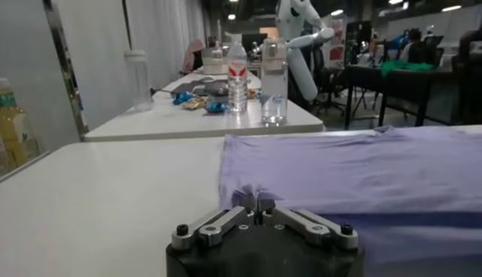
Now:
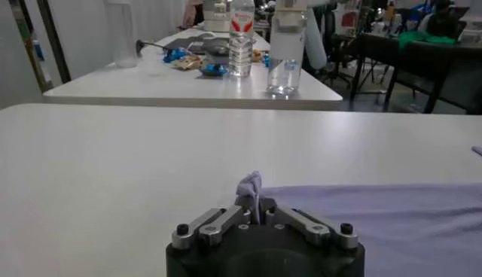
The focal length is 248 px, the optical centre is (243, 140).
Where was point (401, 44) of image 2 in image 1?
[383, 72]
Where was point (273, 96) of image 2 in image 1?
[267, 125]
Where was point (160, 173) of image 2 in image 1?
[186, 182]
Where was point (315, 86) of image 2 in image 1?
[301, 114]
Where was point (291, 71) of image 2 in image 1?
[279, 103]
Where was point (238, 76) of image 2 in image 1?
[237, 111]
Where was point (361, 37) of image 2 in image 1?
[348, 69]
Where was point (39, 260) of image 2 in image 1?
[118, 232]
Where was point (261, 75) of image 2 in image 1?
[256, 109]
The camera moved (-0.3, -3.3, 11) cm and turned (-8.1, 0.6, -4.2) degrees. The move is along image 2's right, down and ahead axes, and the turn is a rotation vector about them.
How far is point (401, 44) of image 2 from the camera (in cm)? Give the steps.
Match in image 1: (383, 72)
Lens distortion: small
With the camera's turn undone = (383, 72) rotated by (8.1, -0.6, 4.2) degrees = (392, 44)
Disparity in x = 392 - 401 = -9 px, too small to triangulate
Depth ≈ 200.0 cm
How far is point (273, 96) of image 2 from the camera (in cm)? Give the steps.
Match in image 1: (267, 125)
Lens distortion: small
With the camera's turn undone = (267, 125) rotated by (8.1, -0.6, 4.2) degrees = (267, 91)
Disparity in x = 267 - 273 = -6 px, too small to triangulate
Depth ≈ 50.6 cm
